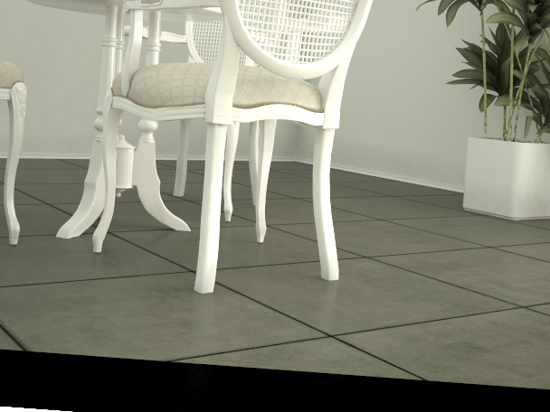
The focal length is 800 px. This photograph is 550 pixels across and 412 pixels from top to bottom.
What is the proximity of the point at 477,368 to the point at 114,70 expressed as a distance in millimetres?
1588

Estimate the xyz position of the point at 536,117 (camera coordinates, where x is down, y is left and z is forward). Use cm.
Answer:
(-41, -122, 366)

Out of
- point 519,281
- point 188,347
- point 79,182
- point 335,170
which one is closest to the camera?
point 188,347

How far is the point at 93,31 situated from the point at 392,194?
2167mm

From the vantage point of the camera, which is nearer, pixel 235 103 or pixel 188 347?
pixel 188 347

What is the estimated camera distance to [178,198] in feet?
11.8

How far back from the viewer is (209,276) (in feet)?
6.54

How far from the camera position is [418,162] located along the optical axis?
493 cm

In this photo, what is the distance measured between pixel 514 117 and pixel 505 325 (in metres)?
2.66

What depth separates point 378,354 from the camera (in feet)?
5.28

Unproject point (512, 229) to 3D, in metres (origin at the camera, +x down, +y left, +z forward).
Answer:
(0.10, -0.99, 3.32)

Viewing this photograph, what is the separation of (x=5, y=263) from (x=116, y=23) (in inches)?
34.6

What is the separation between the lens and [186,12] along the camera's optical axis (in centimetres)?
260

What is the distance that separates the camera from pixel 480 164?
375cm

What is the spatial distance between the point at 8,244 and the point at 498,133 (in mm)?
2888

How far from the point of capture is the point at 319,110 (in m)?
2.13

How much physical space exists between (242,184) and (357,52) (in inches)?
64.0

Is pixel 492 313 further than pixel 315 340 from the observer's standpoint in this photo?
Yes

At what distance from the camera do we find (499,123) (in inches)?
173

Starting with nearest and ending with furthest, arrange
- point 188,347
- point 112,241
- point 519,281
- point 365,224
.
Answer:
1. point 188,347
2. point 519,281
3. point 112,241
4. point 365,224

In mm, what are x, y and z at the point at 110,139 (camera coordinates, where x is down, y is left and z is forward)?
(-191, 471, 2306)

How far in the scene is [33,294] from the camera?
1.88 m

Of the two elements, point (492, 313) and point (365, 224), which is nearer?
point (492, 313)
